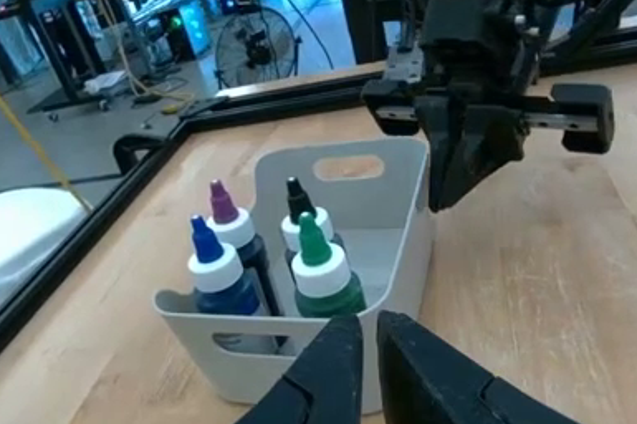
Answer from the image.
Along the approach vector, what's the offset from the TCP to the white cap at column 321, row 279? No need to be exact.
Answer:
6 in
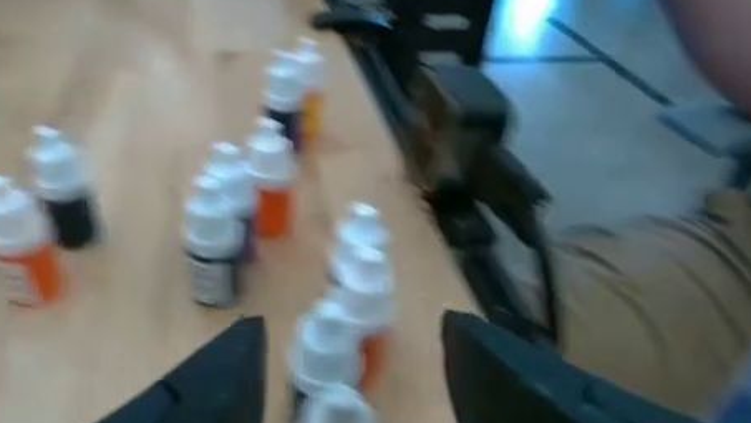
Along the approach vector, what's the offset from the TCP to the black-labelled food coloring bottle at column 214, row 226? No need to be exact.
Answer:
3 in
